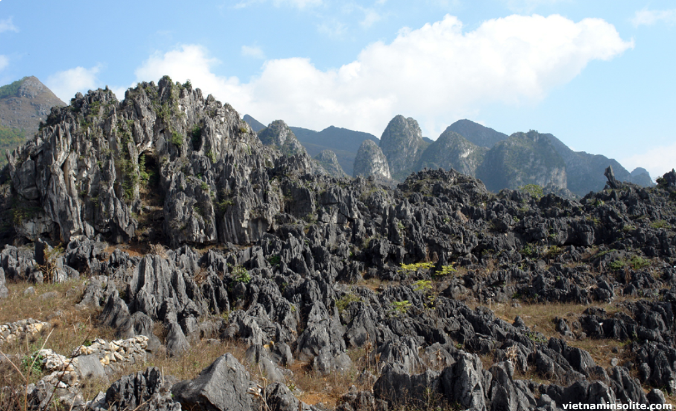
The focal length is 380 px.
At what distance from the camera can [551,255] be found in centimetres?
2838

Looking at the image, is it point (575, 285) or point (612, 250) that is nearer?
point (575, 285)

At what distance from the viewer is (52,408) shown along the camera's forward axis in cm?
483

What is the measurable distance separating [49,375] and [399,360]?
7.60 metres

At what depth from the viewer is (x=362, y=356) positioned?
450 inches

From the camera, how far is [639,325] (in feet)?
50.4

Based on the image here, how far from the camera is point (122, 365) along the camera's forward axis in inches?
311

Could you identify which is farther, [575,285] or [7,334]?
[575,285]

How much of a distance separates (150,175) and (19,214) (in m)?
9.55

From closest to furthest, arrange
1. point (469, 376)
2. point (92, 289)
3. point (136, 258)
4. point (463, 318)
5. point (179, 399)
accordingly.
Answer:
point (179, 399)
point (469, 376)
point (92, 289)
point (463, 318)
point (136, 258)

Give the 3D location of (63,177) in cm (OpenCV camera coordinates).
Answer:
(-2057, -212, 2831)

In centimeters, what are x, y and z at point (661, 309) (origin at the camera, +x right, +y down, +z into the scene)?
(1391, 450, 1610)

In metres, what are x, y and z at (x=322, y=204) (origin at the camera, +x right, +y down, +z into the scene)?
(-1.33, -0.10, 33.04)

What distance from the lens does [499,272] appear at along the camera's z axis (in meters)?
24.2

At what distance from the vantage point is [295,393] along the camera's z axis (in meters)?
7.73

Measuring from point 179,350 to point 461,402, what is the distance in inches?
275

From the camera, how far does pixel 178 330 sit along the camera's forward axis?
1037 cm

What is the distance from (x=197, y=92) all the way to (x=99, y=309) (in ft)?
109

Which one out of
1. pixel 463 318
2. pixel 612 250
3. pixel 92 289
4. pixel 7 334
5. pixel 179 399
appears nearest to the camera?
pixel 179 399

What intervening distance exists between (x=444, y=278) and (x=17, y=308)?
21.4m

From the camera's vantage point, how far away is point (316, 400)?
7.85 metres

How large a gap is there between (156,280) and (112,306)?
2.16 m

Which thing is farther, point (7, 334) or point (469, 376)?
point (7, 334)
